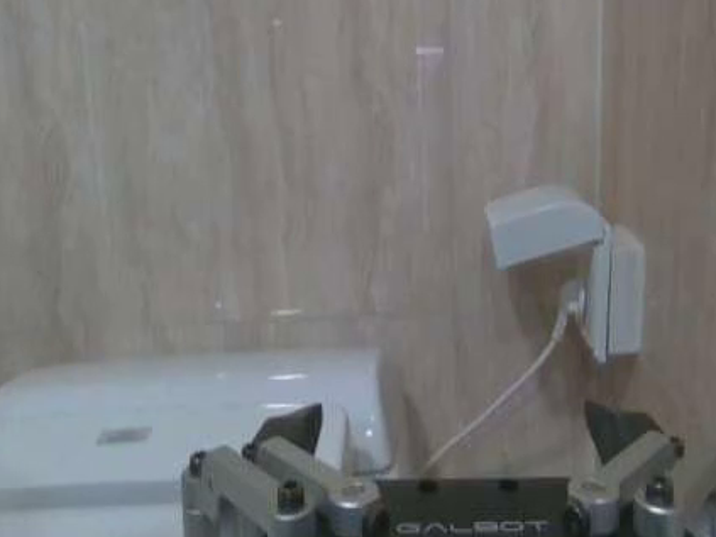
Let me know the depth of the spot at (242,268). Measure in cm. Answer in a sentence.
The distance from the camera to the spot at (242,268) is 72.4 cm.
Which is the far one, the spot at (291,75) or the spot at (266,503)? Answer in a sentence.
Seen from the camera, of the spot at (291,75) and the spot at (266,503) the further one is the spot at (291,75).
From where this photo was taken, how far away is the spot at (347,83) (cm)? Answer in a sentence.
From the lens, the spot at (347,83) is about 67.1 cm away.
